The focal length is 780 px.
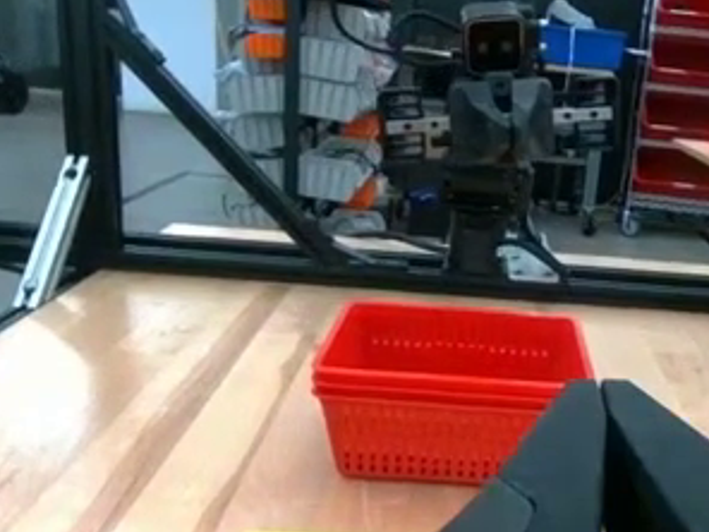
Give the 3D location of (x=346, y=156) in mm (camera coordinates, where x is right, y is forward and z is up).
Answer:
(-17, 2918, 397)

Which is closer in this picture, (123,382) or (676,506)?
(676,506)

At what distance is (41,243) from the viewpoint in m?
0.720

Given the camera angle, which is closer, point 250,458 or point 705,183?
point 250,458

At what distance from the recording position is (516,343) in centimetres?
51.5

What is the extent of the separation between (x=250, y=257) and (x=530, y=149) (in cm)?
33.8

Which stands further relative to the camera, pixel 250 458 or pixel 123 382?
pixel 123 382

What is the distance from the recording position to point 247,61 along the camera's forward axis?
271.2cm

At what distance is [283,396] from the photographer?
0.541m

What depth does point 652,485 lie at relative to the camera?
0.230 feet

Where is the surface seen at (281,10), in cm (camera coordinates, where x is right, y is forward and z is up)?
(-22.4, 267.4, 83.8)

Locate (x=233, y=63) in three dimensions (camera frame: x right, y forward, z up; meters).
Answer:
(-0.384, 2.742, 0.674)

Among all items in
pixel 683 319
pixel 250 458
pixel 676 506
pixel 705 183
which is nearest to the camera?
pixel 676 506

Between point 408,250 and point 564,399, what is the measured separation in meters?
0.722

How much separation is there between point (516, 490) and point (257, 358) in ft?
1.761

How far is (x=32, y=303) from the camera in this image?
69.8 cm

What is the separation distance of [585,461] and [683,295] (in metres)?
0.707

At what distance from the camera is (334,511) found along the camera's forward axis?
0.411 metres

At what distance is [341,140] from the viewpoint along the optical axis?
2917 mm

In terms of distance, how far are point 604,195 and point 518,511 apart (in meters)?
4.411

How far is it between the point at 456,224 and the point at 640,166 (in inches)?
144.14

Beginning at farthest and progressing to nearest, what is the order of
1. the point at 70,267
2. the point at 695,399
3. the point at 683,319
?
the point at 70,267 > the point at 683,319 > the point at 695,399

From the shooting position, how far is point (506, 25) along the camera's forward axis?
565 mm
